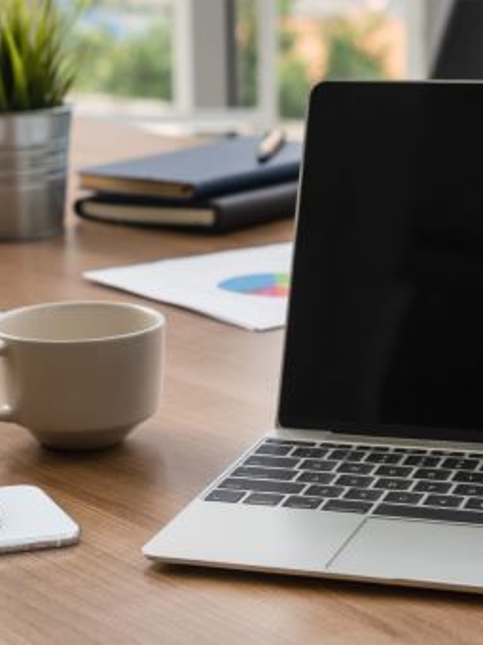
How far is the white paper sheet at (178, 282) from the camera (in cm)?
133.8
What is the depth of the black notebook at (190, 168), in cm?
161.3
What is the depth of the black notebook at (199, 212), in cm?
157.2
